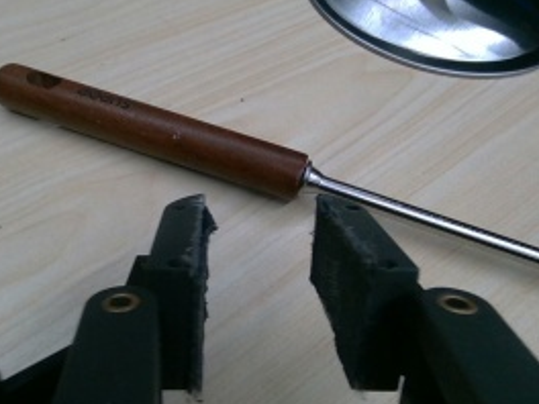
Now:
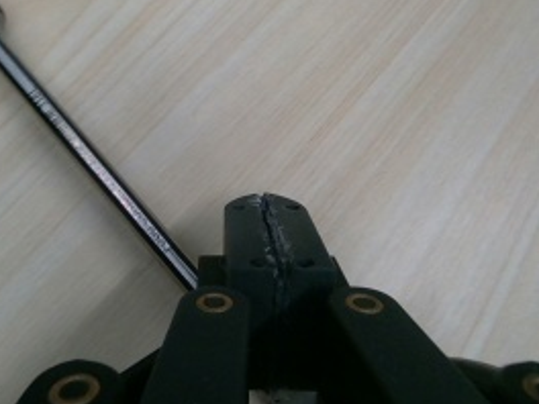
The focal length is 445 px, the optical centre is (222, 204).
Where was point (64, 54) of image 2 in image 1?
[395, 106]
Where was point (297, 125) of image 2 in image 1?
out of view
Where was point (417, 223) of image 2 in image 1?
out of view
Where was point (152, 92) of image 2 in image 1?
[456, 139]
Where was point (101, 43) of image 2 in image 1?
[419, 105]
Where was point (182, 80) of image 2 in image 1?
[477, 136]
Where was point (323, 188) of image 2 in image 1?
out of view
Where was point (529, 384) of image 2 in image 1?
on the gripper
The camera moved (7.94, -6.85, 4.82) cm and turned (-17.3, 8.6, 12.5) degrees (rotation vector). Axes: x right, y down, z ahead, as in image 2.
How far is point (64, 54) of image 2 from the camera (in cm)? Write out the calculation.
In image 1: (395, 106)
Lens distortion: small
Without the rotation = (395, 106) rotated by (17.3, -8.6, -12.5) degrees = (297, -74)
Parallax in x = 297 - 64 = 233 px
Pixels from centre = 297 - 222 = 75 px
Depth = (focal length × move right - pixels from centre × move ahead) / parallax = (445 × 7.94 - 75 × 4.82) / 233 = (3533.3 - 361.5) / 233 = 3171.8 / 233 = 13.6 cm
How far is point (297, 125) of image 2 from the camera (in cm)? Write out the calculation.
In image 1: out of view, so can't triangulate
Estimated depth ≈ 13.6 cm
